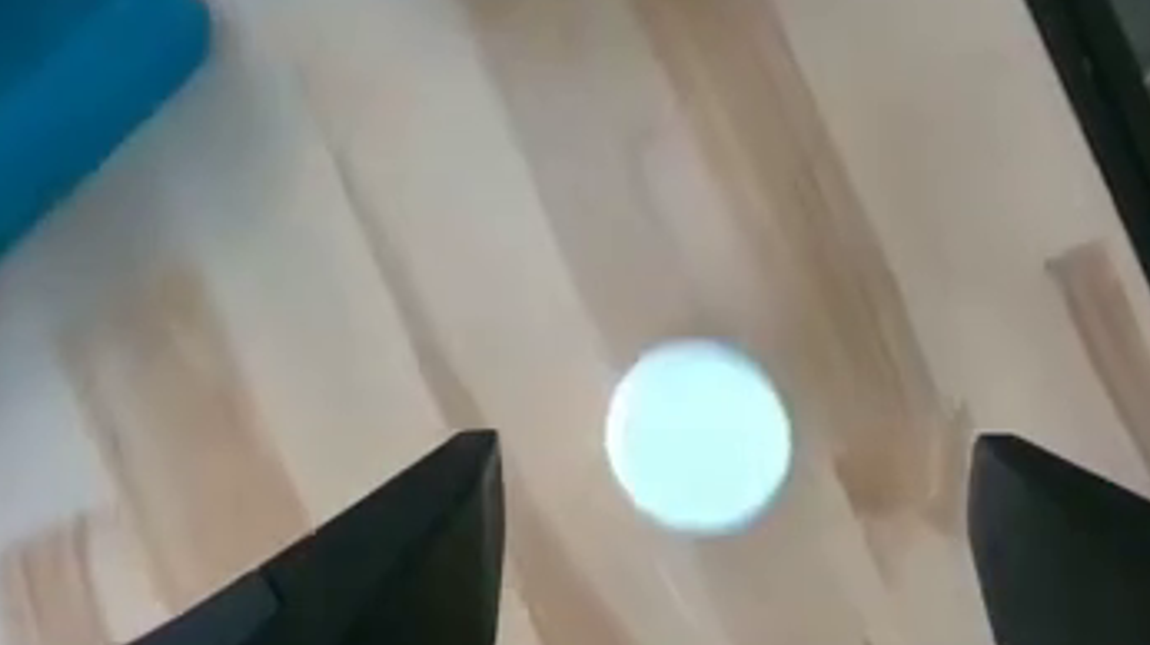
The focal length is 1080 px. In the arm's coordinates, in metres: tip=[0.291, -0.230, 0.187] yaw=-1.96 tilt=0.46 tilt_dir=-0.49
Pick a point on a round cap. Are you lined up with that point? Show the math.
Round cap: pixel (696, 420)
Spot straight below the gripper: (671, 444)
Gap right in the image ≈ 0.005 m
Gap up in the image ≈ 0.005 m
Image right, in the arm's axes = (cos(yaw), sin(yaw)) = (cos(-1.96), sin(-1.96)) = (-0.379, -0.925)
Image up, in the arm's axes = (-sin(yaw), cos(yaw)) = (0.925, -0.379)
Move = gap right · image right + gap up · image up = 0.005 · (-0.379, -0.925) + 0.005 · (0.925, -0.379) = (0.003, -0.007) m
New position = tip + move = (0.291, -0.230) + (0.003, -0.007) = (0.294, -0.237) m
Length of the move = √(0.003² + (-0.007)²) = 0.008 m
Lined up (within 0.02 m)? 0.008 < 0.02, so yes
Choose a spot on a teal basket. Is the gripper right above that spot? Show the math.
Teal basket: pixel (11, 54)
Spot straight below the gripper: (671, 444)
Gap right in the image ≈ -0.171 m
Gap up in the image ≈ 0.102 m
Image right, in the arm's axes = (cos(yaw), sin(yaw)) = (cos(-1.96), sin(-1.96)) = (-0.379, -0.925)
Image up, in the arm's axes = (-sin(yaw), cos(yaw)) = (0.925, -0.379)
Move = gap right · image right + gap up · image up = -0.171 · (-0.379, -0.925) + 0.102 · (0.925, -0.379) = (0.159, 0.120) m
New position = tip + move = (0.291, -0.230) + (0.159, 0.120) = (0.450, -0.110) m
Length of the move = √(0.159² + 0.120²) = 0.199 m
Lined up (within 0.02 m)? 0.199 ≥ 0.02, so no
